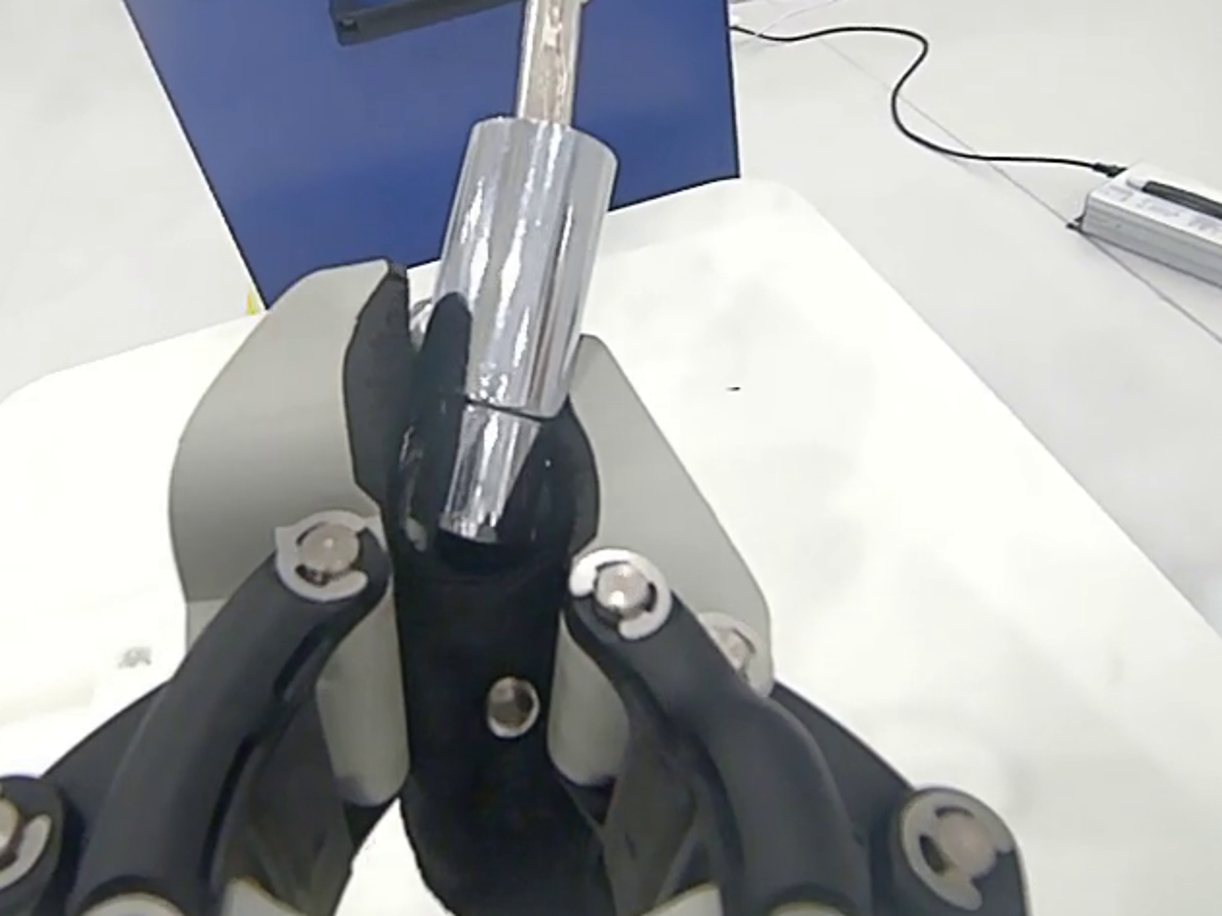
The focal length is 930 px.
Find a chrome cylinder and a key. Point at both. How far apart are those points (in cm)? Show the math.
Chrome cylinder: at (516, 306), depth ≈ 10.7 cm
Key: at (552, 30), depth ≈ 12.3 cm
Difference across the image ≈ 3.8 cm
Depth difference = 12.3 − 10.7 = 1.6 cm
Distance = √(difference across the image² + depth difference²) = √(3.8² + 1.6²) = 4.1 cm
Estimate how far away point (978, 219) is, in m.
1.543
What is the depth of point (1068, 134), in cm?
166.2
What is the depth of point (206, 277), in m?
1.936
